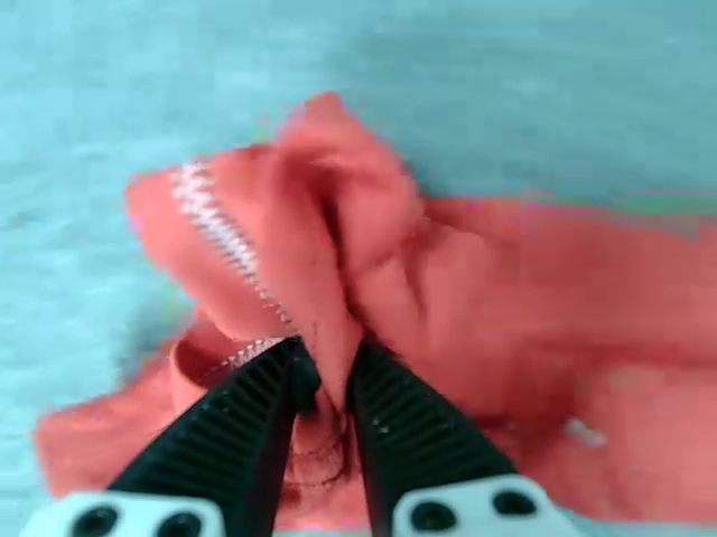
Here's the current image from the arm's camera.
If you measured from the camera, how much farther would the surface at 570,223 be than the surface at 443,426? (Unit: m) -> 0.057 m
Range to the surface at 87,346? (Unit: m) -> 0.184 m
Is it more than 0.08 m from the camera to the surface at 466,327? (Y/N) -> Y
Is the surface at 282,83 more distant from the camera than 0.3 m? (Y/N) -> N
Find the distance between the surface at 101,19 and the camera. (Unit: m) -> 0.138 m
